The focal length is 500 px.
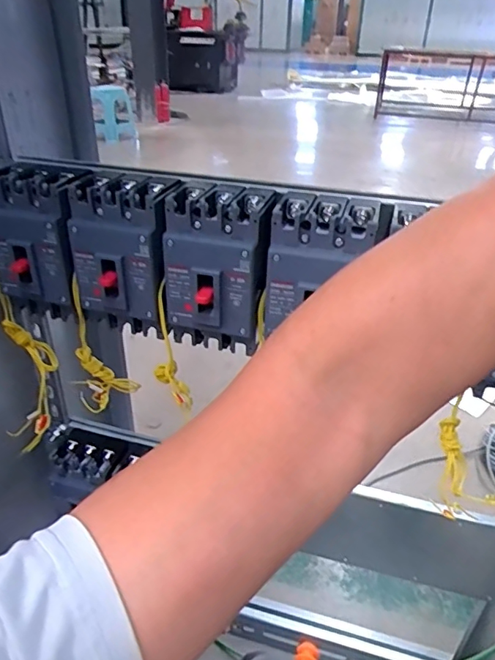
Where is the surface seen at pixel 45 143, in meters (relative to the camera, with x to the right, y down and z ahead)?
(-0.241, -0.221, 0.591)

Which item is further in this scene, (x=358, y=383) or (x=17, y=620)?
(x=358, y=383)

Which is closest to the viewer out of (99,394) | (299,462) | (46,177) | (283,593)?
(299,462)

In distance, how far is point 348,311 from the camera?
0.783 ft

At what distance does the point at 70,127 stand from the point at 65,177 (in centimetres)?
24.1

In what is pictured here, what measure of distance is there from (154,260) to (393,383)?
0.229 metres

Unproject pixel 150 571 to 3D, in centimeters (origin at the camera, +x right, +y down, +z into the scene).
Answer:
(-3.7, 9.3, 19.1)

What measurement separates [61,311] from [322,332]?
0.314 metres

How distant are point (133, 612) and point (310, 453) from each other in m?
0.096

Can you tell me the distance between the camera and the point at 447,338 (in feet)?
0.775

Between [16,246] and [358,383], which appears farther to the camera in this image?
[16,246]

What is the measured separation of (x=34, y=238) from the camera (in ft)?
1.396

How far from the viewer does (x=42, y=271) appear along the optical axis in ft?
1.427

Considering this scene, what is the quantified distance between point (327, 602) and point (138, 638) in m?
1.027

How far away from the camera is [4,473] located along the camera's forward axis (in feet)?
1.897

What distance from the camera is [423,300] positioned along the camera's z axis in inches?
9.17

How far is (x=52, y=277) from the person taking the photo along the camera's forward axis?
17.26 inches

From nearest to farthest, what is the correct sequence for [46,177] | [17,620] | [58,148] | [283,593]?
1. [17,620]
2. [46,177]
3. [58,148]
4. [283,593]

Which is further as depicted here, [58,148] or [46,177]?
[58,148]

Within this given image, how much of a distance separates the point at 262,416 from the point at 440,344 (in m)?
0.092

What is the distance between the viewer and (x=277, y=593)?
1099mm

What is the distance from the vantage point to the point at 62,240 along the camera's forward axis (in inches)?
16.33

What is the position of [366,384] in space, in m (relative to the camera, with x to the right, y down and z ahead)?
(0.057, 0.026, 0.240)
